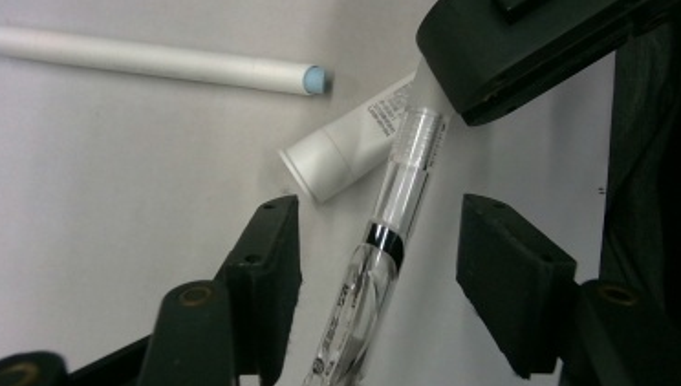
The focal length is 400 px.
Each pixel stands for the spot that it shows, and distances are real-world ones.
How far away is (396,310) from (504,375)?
49mm

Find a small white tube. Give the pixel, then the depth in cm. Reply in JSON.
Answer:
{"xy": [354, 147], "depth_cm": 14.3}

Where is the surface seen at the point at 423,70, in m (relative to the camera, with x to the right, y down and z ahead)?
(0.020, -0.030, 0.096)

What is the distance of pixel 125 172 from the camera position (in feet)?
0.557

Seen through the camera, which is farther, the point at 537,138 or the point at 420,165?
the point at 537,138

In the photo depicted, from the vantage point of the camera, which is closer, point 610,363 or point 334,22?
point 610,363

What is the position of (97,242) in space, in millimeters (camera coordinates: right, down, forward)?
(-101, 21, 167)

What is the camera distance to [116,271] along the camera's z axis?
165 millimetres

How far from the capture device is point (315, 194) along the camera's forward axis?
5.62 inches

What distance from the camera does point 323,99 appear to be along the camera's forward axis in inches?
6.69

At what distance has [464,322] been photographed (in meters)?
0.156

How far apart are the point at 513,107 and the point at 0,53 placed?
0.205 meters

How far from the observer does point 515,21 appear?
0.252ft

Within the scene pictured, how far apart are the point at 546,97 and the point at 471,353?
4.34 inches

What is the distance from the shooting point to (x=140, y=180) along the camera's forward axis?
16.9cm

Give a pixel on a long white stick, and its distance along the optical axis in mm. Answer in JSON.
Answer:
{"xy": [152, 61], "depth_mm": 164}

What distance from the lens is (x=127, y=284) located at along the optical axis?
164mm

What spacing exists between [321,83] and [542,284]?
0.389 ft

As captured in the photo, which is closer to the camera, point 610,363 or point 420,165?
point 610,363
